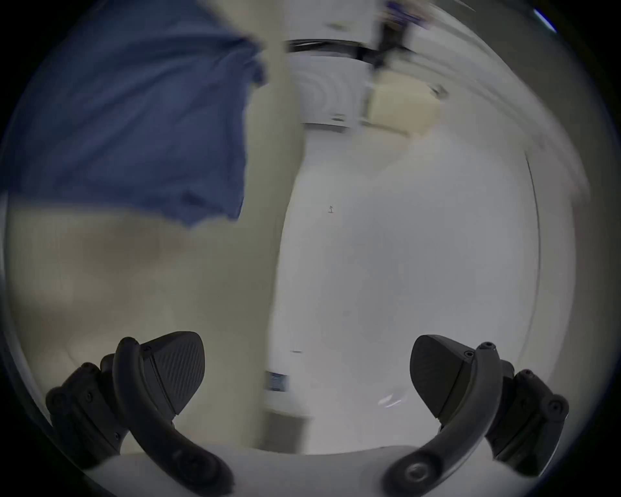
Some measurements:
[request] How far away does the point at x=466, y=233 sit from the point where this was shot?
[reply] 1.049 m, roughly.
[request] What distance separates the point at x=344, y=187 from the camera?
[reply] Approximately 1.162 m.
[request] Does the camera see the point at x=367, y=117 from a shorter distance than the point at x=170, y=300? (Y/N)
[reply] N.
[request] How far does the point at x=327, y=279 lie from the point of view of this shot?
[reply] It's 1.107 m away.
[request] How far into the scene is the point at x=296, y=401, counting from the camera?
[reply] I'd say 1.040 m.
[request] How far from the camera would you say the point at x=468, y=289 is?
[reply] It's about 1.004 m away.
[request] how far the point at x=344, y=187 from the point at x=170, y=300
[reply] Just about 1.129 m.
